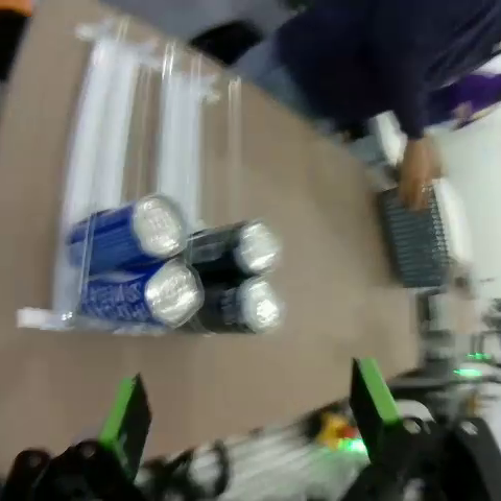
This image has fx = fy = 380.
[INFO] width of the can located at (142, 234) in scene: 4.8 centimeters
